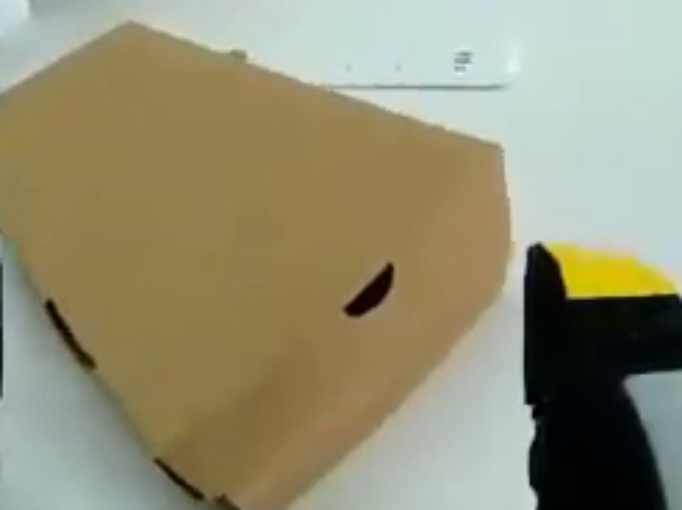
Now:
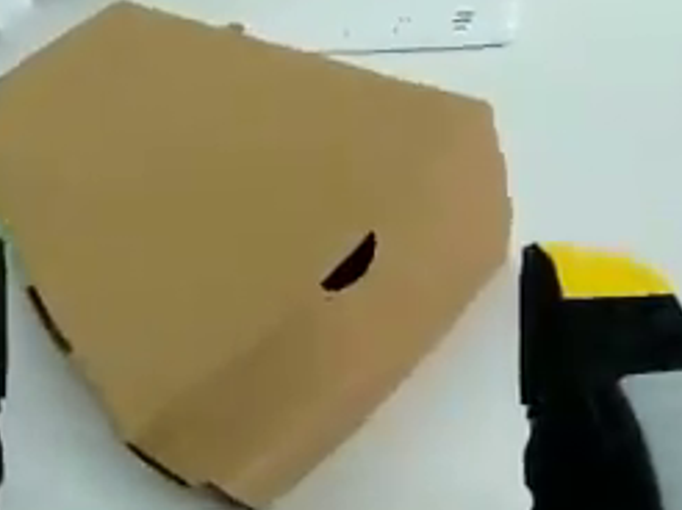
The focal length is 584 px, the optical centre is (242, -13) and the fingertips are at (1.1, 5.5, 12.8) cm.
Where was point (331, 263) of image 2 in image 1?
[352, 290]
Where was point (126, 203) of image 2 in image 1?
[144, 224]
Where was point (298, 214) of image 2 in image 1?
[313, 246]
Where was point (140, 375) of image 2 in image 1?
[166, 394]
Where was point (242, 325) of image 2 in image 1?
[266, 346]
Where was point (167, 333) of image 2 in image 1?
[192, 352]
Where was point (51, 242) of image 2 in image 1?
[64, 257]
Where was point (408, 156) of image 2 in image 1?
[420, 195]
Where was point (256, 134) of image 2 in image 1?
[273, 164]
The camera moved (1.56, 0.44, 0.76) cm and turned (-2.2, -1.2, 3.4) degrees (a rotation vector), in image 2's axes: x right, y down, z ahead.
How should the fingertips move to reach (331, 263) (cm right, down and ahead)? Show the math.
Same point in image 1: (352, 290)
Lens distortion: too large to triangulate
Depth by eye ~ 15.1 cm
Right of the camera ~ 2.5 cm
Down from the camera ~ 7.8 cm
Offset = (right, down, depth) - fingertips = (2.5, 7.8, 15.1) - (1.1, 5.5, 12.8) = (1.4, 2.3, 2.3) cm
Would the fingertips close on that exact spot? no
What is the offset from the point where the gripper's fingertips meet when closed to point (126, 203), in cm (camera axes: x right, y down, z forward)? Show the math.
Same point in image 1: (144, 224)
Lens distortion: significant, but it mostly cancels in the depth
With the camera's turn undone = (144, 224) rotated by (2.2, 1.2, -3.4) degrees = (171, 203)
Parallax in x = 171 - 126 = 45 px
Pixels from centre = 171 - 242 = -71 px
Depth = (focal length * move right - pixels from centre * move ahead) / parallax = (584 * 1.56 - (-71) * 0.76) / 45 = (911.04 - (-53.96)) / 45 = 965 / 45 = 21.4 cm
Right of the camera ~ -4.5 cm
Down from the camera ~ 8.5 cm
Offset = (right, down, depth) - fingertips = (-4.5, 8.5, 21.4) - (1.1, 5.5, 12.8) = (-5.6, 3.0, 8.6) cm
Would the fingertips close on that exact spot? no
